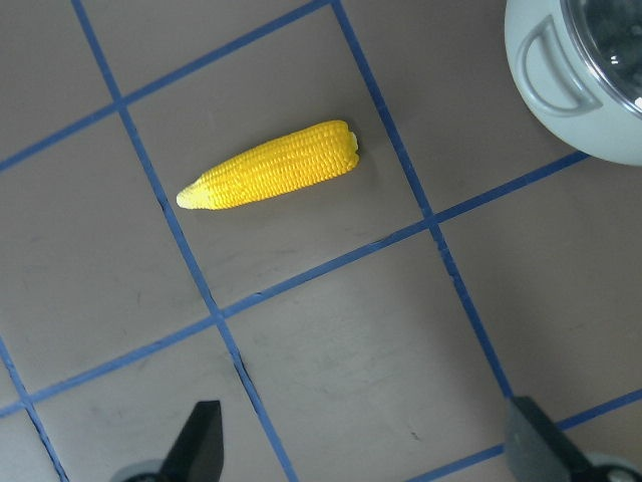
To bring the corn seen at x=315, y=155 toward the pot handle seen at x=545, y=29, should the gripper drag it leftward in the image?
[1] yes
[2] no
[2]
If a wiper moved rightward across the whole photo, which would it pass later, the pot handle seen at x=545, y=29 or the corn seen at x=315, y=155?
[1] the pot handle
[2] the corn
[1]
